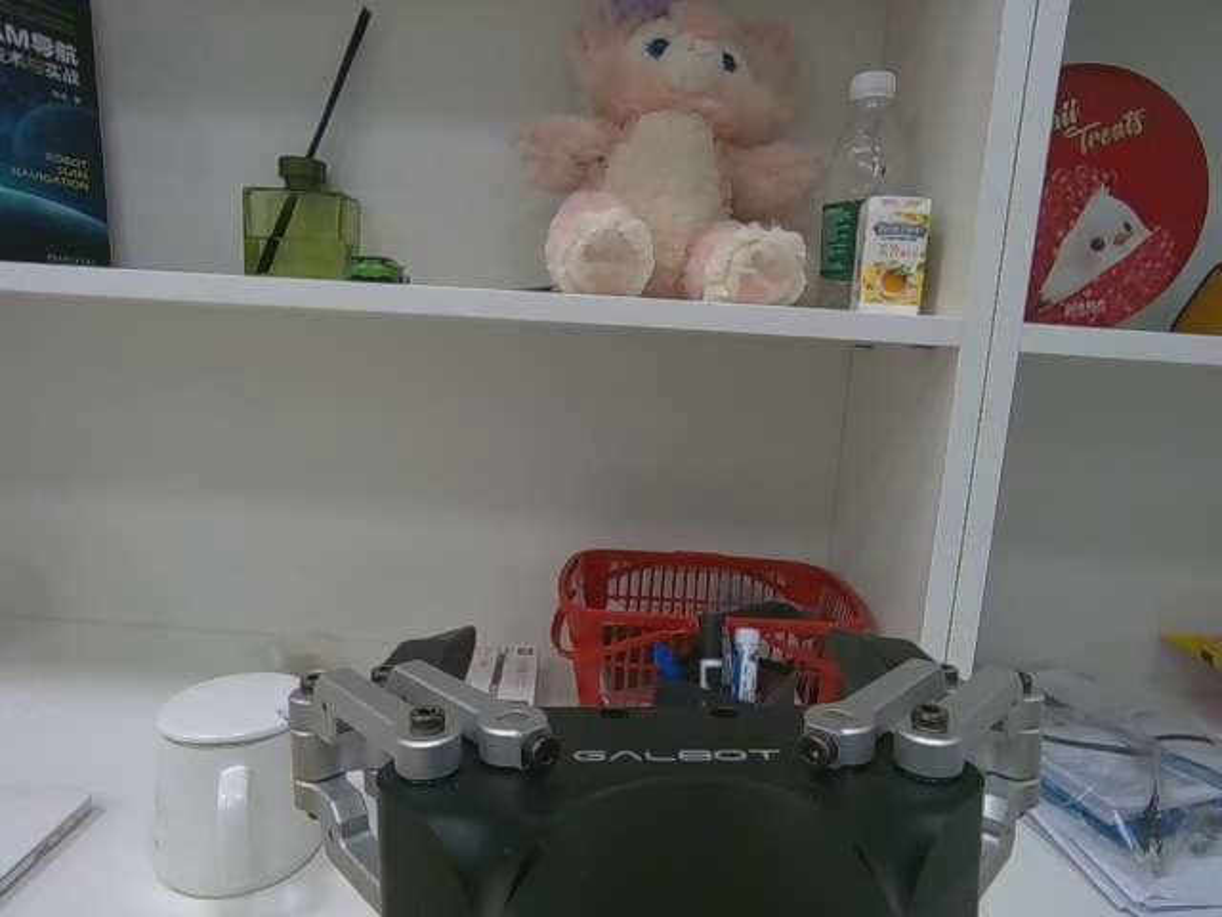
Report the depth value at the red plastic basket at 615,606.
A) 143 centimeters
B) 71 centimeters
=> B)
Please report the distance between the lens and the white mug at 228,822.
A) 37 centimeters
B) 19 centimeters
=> A)
